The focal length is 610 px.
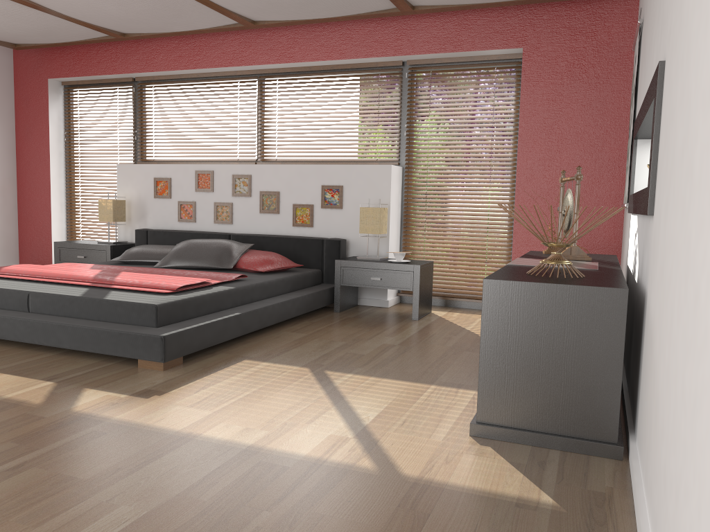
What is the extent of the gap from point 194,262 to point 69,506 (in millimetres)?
3268

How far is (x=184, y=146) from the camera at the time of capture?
20.2ft

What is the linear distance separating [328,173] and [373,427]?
326cm

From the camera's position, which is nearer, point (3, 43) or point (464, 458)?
point (464, 458)

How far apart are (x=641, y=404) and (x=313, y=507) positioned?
1.14 metres

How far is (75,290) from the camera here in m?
3.68

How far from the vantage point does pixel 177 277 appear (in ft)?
13.2

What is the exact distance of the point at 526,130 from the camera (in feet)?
15.7

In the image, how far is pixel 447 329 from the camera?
4.37 m

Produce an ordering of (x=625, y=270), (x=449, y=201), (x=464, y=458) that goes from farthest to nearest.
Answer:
(x=449, y=201) → (x=625, y=270) → (x=464, y=458)

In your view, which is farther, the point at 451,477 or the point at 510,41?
the point at 510,41

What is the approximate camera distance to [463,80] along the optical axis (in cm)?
516

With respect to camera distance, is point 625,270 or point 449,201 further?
point 449,201

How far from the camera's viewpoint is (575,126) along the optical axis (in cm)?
465

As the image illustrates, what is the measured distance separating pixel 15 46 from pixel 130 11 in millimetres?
2253

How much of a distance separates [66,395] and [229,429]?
2.84 ft

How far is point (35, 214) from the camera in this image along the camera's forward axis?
6763 mm

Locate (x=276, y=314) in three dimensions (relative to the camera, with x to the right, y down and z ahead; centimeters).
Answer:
(-53, 32, 414)

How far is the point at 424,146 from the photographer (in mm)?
5282

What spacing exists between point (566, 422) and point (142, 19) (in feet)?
14.9

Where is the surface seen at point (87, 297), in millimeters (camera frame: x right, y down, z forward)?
(-1501, 177, 3443)

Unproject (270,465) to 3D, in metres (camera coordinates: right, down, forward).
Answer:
(-0.28, 0.66, 2.04)

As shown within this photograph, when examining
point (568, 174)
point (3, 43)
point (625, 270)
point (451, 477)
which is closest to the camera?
point (451, 477)
